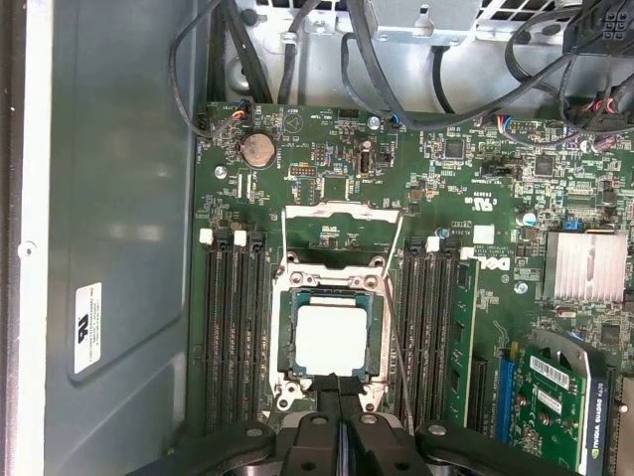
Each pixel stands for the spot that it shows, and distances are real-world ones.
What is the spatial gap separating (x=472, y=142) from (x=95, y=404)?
0.245m

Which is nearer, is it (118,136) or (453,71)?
(118,136)

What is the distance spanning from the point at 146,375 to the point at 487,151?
23.7 centimetres

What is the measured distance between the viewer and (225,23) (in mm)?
259

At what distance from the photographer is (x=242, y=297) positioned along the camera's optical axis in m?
0.249

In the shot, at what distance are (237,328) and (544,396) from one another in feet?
0.592

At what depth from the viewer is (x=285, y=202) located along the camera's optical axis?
25.1 cm

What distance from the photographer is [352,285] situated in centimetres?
24.8

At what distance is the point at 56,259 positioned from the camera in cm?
12.0

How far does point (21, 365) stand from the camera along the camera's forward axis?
0.334 ft

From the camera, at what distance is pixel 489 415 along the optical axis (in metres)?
0.255

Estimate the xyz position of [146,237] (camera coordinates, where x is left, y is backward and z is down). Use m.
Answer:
(0.083, -0.190, 0.000)

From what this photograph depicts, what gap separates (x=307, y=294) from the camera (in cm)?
24.7

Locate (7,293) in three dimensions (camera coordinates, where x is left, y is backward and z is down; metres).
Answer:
(0.081, -0.102, 0.015)

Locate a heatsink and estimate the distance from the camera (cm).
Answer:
(590,265), 24.3 cm

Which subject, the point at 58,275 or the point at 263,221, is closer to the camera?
the point at 58,275

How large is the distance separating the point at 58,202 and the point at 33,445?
0.069 m

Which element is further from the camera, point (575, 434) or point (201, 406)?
point (201, 406)

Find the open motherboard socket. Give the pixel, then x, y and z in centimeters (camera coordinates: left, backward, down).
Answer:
(285, 342), at (2.0, -25.3, 6.7)
